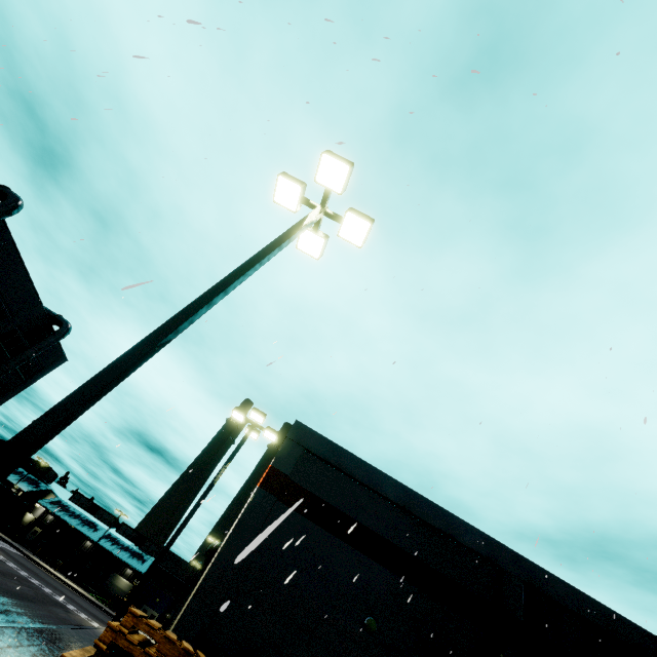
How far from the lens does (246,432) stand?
1506 cm

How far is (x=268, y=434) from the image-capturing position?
15383mm

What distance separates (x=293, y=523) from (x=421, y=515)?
228 inches

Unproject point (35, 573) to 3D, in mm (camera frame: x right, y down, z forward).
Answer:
(-32258, 26948, 36156)

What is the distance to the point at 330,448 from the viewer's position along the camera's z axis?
611 inches

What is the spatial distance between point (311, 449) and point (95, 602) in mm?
54065

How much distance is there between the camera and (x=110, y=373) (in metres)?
3.60

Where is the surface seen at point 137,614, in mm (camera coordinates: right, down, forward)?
(-2591, 3869, 4445)

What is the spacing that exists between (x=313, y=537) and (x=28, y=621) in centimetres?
1721

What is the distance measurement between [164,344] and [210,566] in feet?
36.2

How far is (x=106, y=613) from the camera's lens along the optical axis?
43.7 meters

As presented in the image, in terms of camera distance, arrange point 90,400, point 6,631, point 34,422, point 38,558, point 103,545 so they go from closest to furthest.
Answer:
point 34,422 < point 90,400 < point 6,631 < point 38,558 < point 103,545

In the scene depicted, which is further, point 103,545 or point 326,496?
point 103,545

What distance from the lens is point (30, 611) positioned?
1947cm

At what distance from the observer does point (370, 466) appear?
15.5 metres

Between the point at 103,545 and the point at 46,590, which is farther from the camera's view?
the point at 103,545

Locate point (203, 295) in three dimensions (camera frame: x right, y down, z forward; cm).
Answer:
(-180, -48, 474)

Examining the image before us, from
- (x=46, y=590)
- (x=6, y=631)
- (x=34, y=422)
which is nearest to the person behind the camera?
(x=34, y=422)

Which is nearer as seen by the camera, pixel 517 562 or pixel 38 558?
pixel 517 562

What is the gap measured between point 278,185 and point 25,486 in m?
77.9

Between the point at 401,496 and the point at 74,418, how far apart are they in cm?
1477

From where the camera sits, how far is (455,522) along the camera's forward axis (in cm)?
1498

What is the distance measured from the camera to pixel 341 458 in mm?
15352
